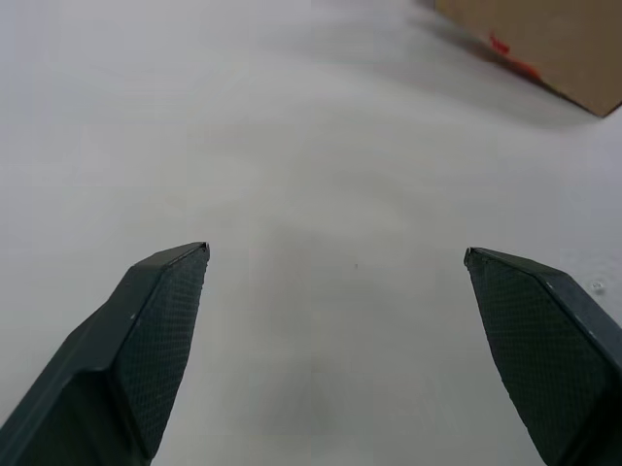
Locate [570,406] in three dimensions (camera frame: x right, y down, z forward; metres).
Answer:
(0.043, 0.029, 0.063)

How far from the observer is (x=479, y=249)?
99 millimetres

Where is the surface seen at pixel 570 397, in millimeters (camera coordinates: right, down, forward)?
(43, 27, 63)

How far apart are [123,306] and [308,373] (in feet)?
0.217

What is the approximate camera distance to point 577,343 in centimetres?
6.1

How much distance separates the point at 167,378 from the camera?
0.073 m

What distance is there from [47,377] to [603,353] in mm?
83

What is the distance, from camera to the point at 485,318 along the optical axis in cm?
9.3

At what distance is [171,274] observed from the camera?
76 millimetres

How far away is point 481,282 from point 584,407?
39mm

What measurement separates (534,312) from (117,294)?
77mm

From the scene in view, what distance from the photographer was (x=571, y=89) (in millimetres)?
243

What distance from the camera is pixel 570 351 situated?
0.207ft

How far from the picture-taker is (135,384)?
61mm

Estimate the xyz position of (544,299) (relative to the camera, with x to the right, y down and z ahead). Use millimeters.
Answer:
(43, 12, 69)

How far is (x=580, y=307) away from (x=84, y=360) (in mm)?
81

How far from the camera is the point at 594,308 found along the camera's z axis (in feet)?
0.214
